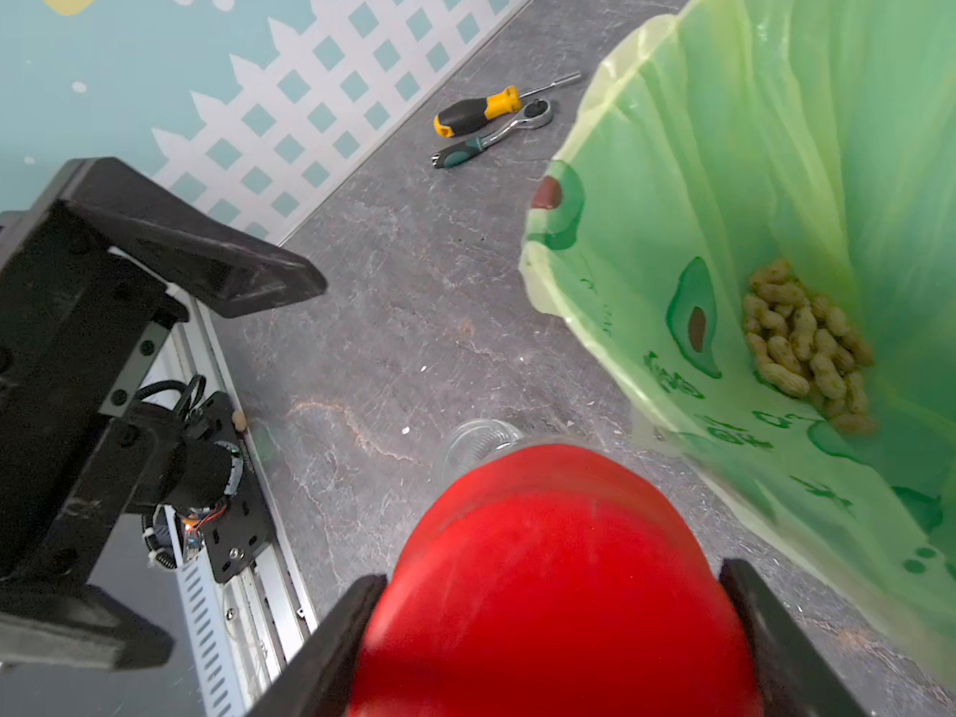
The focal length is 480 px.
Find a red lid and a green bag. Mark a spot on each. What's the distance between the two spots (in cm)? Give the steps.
Red lid: at (554, 653), depth ≈ 6.9 cm
Green bag: at (931, 110), depth ≈ 20.7 cm
Gap in the image plane ≈ 21.4 cm
Depth gap = 20.7 - 6.9 = 13.8 cm
Distance = √(gap in the image plane² + depth gap²) = √(21.4² + 13.8²) = 25.5 cm
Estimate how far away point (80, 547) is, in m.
0.159
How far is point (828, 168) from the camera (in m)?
0.245
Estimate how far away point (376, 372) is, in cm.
51.1
